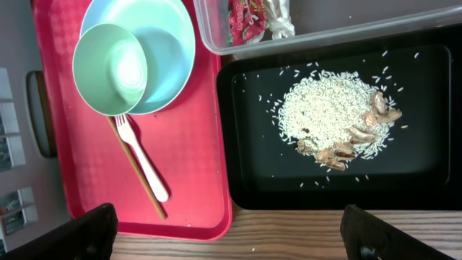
[request] Robot self-check: advance 9 centimetres in gripper direction; still short of the black tray near (413, 181)? Return JSON.
[reply] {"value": true}
[request] How far away is the white fork near (124, 127) from the hand's fingertips? In centimeters, please. No need to be exact. Return JSON.
[reply] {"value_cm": 31}
[request] What side-to-side motion aligns the claw with the black tray near (413, 181)? In centimeters, please. No need to be exact. Return JSON. Use signs: + is right.
[reply] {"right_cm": 22}
